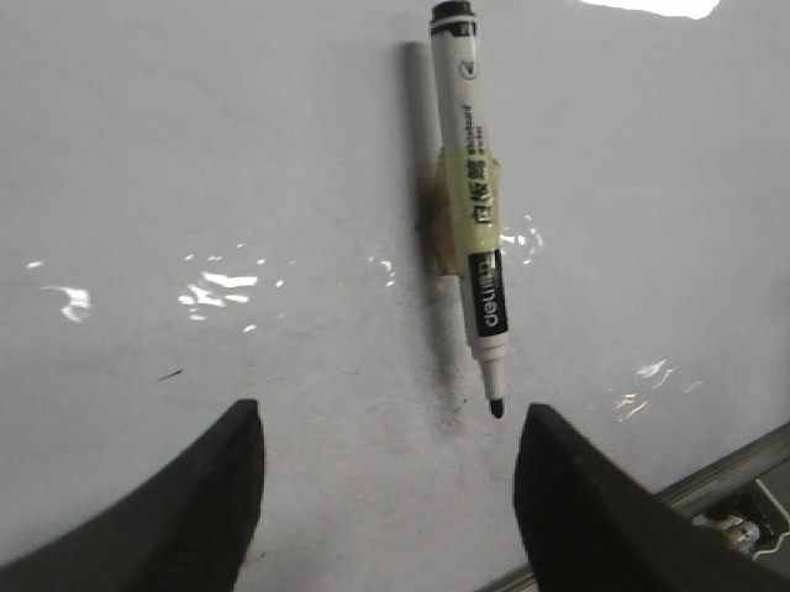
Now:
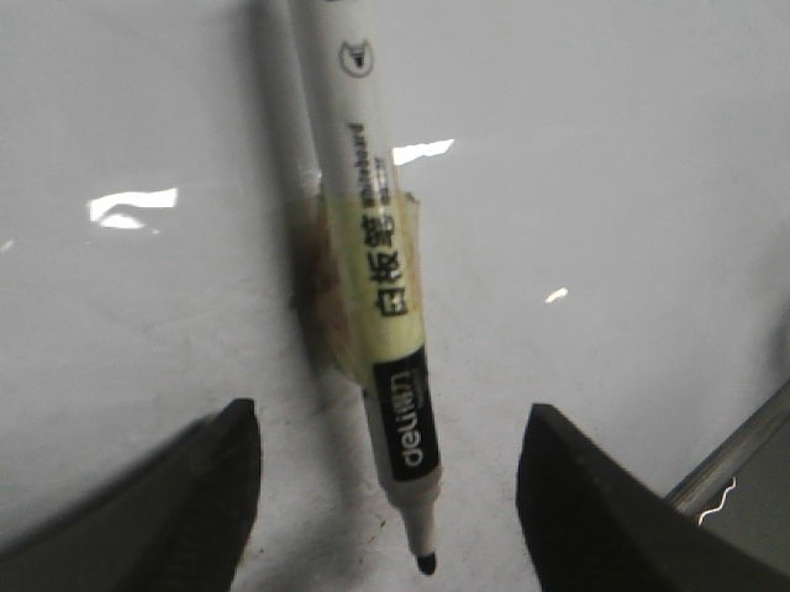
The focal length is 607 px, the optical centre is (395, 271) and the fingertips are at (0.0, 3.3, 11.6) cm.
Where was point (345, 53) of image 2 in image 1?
[462, 66]
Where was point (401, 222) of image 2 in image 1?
[490, 170]
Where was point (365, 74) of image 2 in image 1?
[473, 78]
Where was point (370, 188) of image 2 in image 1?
[473, 143]
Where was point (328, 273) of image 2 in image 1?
[442, 202]
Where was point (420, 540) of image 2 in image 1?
[493, 387]
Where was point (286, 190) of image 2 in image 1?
[419, 155]
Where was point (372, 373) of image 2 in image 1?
[467, 261]
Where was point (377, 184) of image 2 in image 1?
[476, 141]
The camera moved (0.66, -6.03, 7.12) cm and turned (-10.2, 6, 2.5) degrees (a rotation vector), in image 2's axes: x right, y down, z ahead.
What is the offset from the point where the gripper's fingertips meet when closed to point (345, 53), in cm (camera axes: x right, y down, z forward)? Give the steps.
Same point in image 1: (462, 66)
Lens distortion: small
With the camera's turn undone = (462, 66) rotated by (10.2, -6, -2.5) degrees = (389, -64)
Shift in y = -64 - 53 = -117 px
Pixels from centre = -64 - 271 = -335 px
Depth = (focal length · move down - pixels from centre · move ahead) / shift = (607 · (-6.03) - (-335) · 7.12) / (-117) = (-3660.21 - (-2385.2)) / (-117) = -1275.01 / (-117) = 10.9 cm
Right of the camera = (x - centre x) · depth / focal length = (345 - 395) · 10.9 / 607 = -0.9 cm
Down from the camera = (y - centre y) · depth / focal length = (53 - 271) · 10.9 / 607 = -3.9 cm
Offset = (right, down, depth) - fingertips = (-0.9, -3.9, 10.9) - (0.0, 3.3, 11.6) = (-0.9, -7.2, -0.7) cm
If I closed now, would that point be between the fingertips? no
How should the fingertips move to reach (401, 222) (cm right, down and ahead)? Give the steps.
Same point in image 1: (490, 170)
Lens distortion: small
With the camera's turn undone = (490, 170) rotated by (10.2, -6, -2.5) degrees = (421, 53)
Shift in y = 53 - 222 = -169 px
Pixels from centre = 53 - 271 = -218 px
Depth = (focal length · move down - pixels from centre · move ahead) / shift = (607 · (-6.03) - (-218) · 7.12) / (-169) = (-3660.21 - (-1552.16)) / (-169) = -2108.05 / (-169) = 12.5 cm
Right of the camera = (x - centre x) · depth / focal length = (401 - 395) · 12.5 / 607 = 0.1 cm
Down from the camera = (y - centre y) · depth / focal length = (222 - 271) · 12.5 / 607 = -1.0 cm
Offset = (right, down, depth) - fingertips = (0.1, -1.0, 12.5) - (0.0, 3.3, 11.6) = (0.1, -4.3, 0.9) cm
If I closed now, would that point be between the fingertips? no
